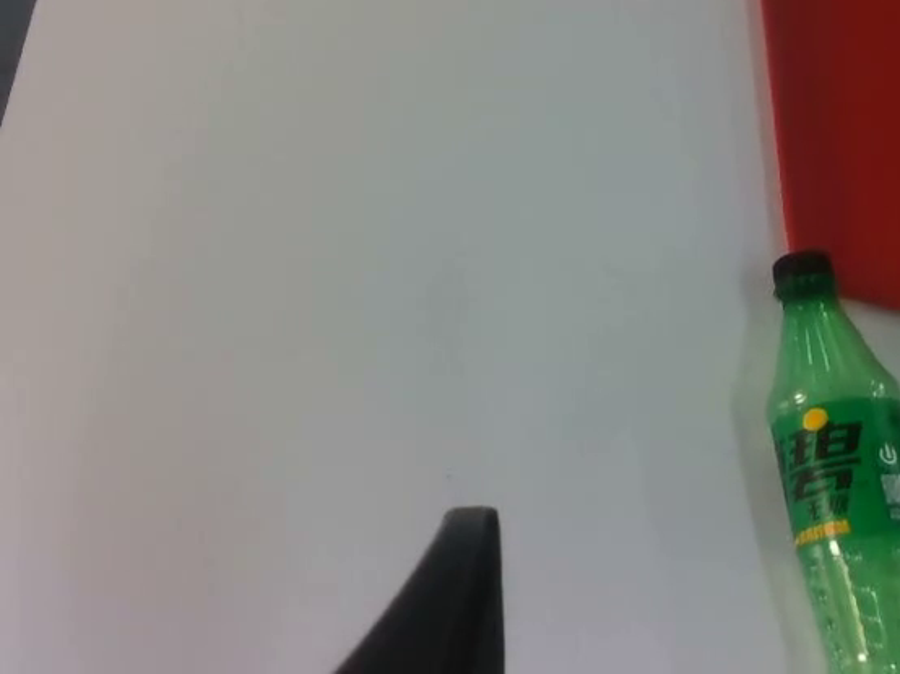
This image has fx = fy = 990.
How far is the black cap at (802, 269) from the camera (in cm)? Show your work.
True span ≈ 2.3 cm
Edge pixels: (800, 252), (807, 297)
Apparent span = √((807 - 800)² + (297 - 252)²) = 46 px
Distance = focal length · true span / apparent span = 990 · 2.3 / 46 = 49.5 cm
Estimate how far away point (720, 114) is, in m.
0.572
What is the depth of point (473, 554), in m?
0.100
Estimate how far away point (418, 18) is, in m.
0.607
